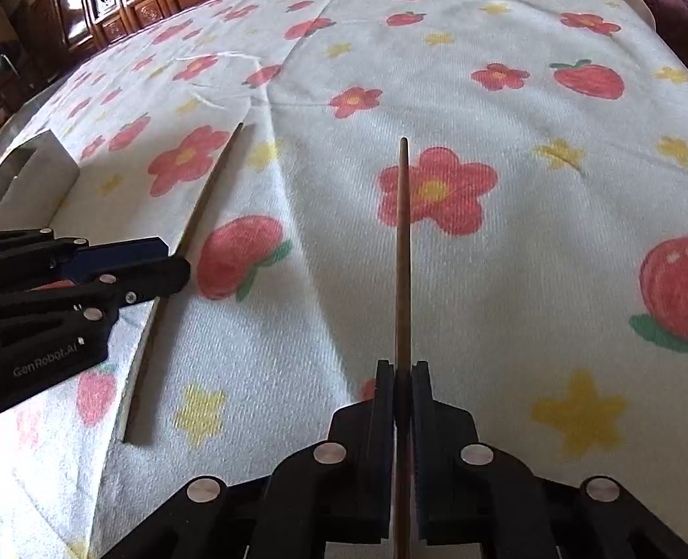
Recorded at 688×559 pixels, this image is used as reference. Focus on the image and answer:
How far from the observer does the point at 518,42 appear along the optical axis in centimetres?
24.2

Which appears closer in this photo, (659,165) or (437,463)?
(437,463)

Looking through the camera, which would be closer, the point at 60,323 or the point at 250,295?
the point at 60,323

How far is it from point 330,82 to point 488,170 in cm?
14.6

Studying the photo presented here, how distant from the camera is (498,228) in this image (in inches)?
6.23

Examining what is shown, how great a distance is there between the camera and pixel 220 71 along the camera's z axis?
0.338 meters

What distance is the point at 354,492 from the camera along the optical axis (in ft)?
0.236

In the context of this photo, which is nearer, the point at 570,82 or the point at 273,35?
the point at 570,82

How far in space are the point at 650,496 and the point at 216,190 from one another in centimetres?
25.2

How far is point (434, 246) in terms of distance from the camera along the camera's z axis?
162mm

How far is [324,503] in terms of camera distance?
69 mm

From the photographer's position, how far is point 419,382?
106 mm

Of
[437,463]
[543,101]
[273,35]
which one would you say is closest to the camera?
[437,463]

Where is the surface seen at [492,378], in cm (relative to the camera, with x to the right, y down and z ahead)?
(4.9, 3.4, 12.7)

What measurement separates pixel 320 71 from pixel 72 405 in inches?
10.81

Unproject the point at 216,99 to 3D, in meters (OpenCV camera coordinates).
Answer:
(-0.111, -0.148, 0.302)

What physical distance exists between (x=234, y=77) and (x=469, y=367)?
12.43 inches

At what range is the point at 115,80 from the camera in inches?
18.71

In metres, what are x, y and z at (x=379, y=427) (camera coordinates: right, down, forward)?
(0.008, 0.034, 0.089)

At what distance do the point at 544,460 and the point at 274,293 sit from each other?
0.407ft

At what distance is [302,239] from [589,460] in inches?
5.81

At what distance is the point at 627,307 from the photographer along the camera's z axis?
123 mm

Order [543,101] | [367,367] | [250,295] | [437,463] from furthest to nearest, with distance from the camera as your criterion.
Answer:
[543,101] → [250,295] → [367,367] → [437,463]
